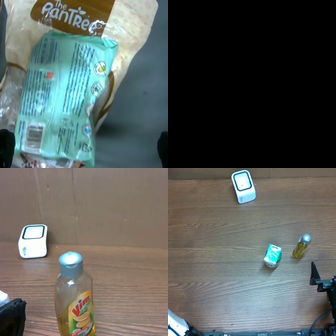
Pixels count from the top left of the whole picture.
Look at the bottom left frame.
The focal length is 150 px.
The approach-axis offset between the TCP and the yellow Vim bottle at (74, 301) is 88 millimetres.
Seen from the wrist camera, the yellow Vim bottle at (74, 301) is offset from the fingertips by 43 millimetres to the left.
